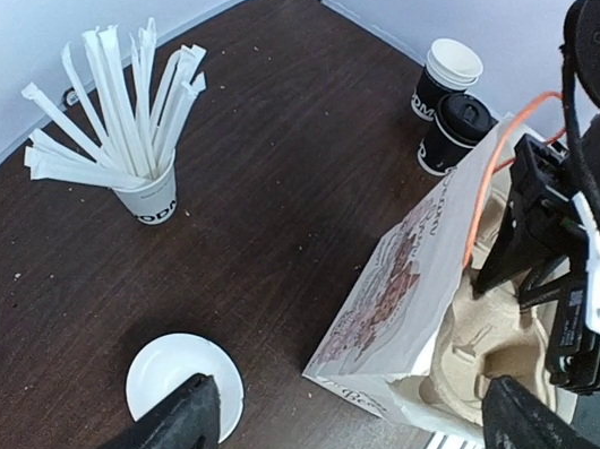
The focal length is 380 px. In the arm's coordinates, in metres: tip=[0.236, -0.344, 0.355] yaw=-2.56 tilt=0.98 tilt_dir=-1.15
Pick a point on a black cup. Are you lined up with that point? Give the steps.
Black cup: at (463, 122)
Where the gripper would land, going straight down: (278, 402)
Gap right in the picture ≈ 0.200 m
Gap up in the picture ≈ 0.334 m
Picture right, in the arm's axes = (cos(yaw), sin(yaw)) = (cos(-2.56), sin(-2.56)) = (-0.836, -0.549)
Picture up, in the arm's axes = (-sin(yaw), cos(yaw)) = (0.549, -0.836)
Move = gap right * picture right + gap up * picture up = 0.200 * (-0.836, -0.549) + 0.334 * (0.549, -0.836) = (0.016, -0.389) m
Goal = tip + move = (0.236, -0.344) + (0.016, -0.389) = (0.252, -0.733) m
Distance to move = sqrt(0.016^2 + (-0.389)^2) = 0.389 m
Lined up (within 0.02 m)? 0.389 >= 0.02, so no
